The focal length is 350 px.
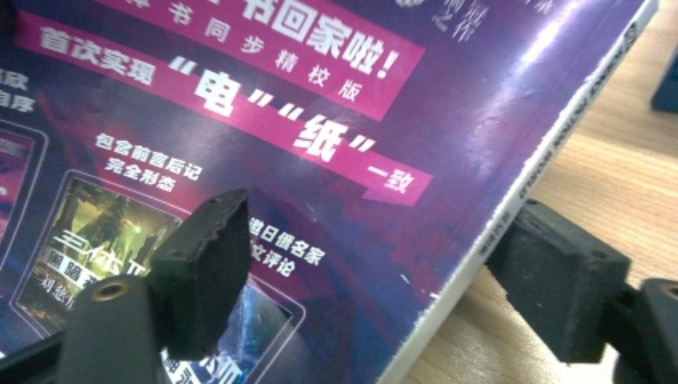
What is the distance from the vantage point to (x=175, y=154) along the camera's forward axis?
0.314 ft

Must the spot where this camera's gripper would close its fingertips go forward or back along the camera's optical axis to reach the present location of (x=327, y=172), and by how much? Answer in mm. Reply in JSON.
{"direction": "back", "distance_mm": 24}

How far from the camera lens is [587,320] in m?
0.062

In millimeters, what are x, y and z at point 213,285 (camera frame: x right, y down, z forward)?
(-23, 18, 65)

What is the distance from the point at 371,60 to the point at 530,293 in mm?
65

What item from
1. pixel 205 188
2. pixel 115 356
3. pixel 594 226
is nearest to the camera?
pixel 115 356

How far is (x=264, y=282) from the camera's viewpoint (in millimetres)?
92

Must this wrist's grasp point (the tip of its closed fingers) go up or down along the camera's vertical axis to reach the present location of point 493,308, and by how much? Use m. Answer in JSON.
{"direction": "down", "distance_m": 0.033}

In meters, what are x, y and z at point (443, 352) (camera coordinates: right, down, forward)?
(0.034, 0.053, 0.113)

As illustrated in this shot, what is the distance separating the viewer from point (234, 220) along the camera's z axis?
0.246ft

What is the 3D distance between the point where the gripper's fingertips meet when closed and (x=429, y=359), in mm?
53

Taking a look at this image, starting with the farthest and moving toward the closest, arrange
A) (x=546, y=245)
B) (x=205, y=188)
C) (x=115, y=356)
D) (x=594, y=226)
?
(x=594, y=226)
(x=205, y=188)
(x=546, y=245)
(x=115, y=356)

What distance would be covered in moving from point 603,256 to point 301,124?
7.0 centimetres

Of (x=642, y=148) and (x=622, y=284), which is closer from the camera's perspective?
(x=622, y=284)

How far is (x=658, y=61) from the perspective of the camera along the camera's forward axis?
0.153 metres

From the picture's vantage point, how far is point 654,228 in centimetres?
11.6

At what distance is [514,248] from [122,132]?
113 millimetres

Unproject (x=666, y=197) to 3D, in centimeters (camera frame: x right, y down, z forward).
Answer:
(11.4, 0.2, 12.0)

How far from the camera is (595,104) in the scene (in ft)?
0.490

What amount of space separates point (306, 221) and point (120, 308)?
0.045 m

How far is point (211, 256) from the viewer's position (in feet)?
0.210

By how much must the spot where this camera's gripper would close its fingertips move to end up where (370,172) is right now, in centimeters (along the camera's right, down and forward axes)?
(-0.1, -1.1, -2.5)

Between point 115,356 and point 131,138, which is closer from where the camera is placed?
point 115,356

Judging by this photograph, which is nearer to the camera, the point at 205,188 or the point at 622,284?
the point at 622,284

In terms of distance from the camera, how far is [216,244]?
0.066 metres

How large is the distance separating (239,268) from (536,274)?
63 mm
